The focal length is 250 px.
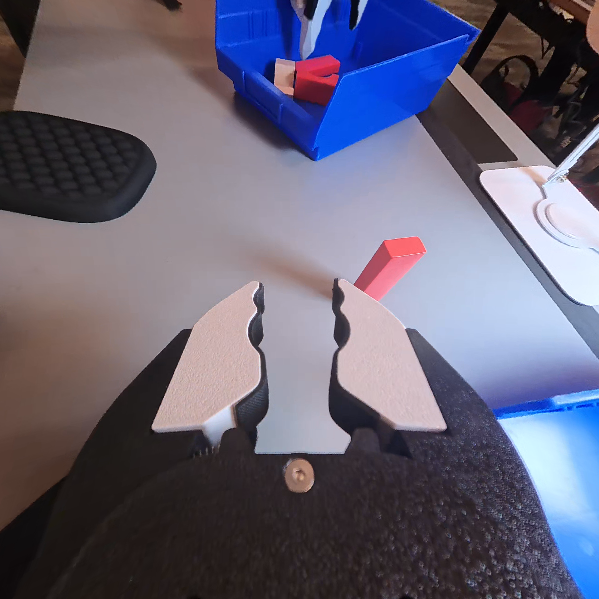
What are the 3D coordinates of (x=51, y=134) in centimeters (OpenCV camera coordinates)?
(-26.4, -17.6, 26.8)

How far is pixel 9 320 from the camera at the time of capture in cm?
20.3

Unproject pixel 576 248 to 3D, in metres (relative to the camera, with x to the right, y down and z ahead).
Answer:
(0.365, -0.068, 0.331)

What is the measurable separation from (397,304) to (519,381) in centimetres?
13.5

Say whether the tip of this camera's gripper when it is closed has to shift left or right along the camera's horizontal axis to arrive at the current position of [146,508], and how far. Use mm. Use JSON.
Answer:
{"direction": "left", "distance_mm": 27}

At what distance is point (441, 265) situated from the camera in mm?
292

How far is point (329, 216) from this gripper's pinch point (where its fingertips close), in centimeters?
18.4

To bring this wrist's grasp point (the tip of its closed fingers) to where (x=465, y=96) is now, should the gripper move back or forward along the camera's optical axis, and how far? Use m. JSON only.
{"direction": "forward", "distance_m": 0.334}

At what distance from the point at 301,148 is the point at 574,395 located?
359mm

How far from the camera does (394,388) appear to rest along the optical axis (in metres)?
0.071

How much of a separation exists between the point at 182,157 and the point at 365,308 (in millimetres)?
319

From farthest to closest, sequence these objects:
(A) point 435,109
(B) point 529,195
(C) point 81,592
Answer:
(A) point 435,109, (B) point 529,195, (C) point 81,592

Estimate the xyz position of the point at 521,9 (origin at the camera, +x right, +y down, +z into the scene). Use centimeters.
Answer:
(117.8, -153.9, 133.4)

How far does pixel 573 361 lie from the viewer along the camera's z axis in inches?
10.28

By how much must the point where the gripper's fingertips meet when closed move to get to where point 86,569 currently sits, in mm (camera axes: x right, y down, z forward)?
(-33, 50, -105)

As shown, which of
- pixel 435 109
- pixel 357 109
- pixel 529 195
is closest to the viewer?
pixel 357 109

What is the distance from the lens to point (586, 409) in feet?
0.783

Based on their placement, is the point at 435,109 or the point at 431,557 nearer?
the point at 431,557

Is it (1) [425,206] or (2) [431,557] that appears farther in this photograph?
(1) [425,206]

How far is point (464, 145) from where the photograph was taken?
16.01 inches

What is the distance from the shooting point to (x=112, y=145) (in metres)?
0.273

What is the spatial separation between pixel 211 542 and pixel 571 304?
1.376 feet

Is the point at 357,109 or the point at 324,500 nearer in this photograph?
the point at 324,500

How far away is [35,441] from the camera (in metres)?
0.173

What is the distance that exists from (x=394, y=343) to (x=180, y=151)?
1.147ft

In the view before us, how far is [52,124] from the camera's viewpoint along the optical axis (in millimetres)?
273

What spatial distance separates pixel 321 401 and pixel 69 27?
658mm
